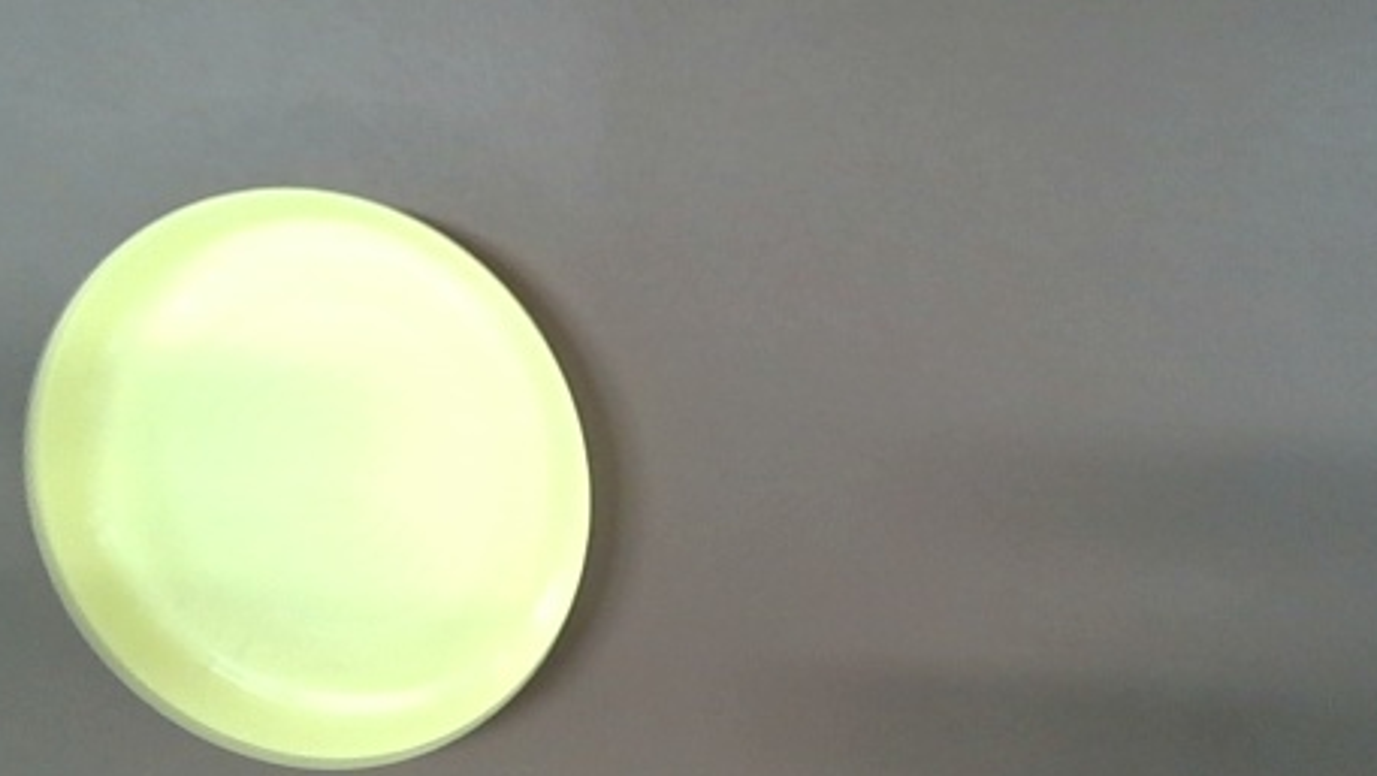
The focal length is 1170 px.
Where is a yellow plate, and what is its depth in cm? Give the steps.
Pixel: (312, 475)
Edge pixels: (308, 191), (308, 765)
Size in the image = 765 - 191 = 574 px
True size ~ 18.8 cm
Depth = focal length * true size / size in the image = 1170 * 18.8 / 574 = 38.3 cm
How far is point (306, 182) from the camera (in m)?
0.367
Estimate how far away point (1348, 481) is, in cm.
34.9
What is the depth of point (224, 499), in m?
0.386
